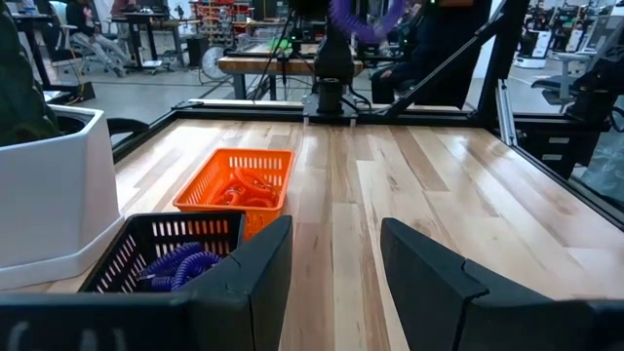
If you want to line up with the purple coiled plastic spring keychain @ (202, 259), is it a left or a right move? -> left
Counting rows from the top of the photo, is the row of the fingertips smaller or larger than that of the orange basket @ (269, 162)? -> Larger.
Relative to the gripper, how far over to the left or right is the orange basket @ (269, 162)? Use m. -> left by 0.075
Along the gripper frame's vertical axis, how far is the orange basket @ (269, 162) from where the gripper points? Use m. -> down by 0.075
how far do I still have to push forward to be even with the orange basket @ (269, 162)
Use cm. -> 32.9
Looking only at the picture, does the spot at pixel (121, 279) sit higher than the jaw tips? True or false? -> False.
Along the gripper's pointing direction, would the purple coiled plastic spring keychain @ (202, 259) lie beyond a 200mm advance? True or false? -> False.
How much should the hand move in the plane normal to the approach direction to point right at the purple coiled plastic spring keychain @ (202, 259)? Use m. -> left by 0.107, then down by 0.102
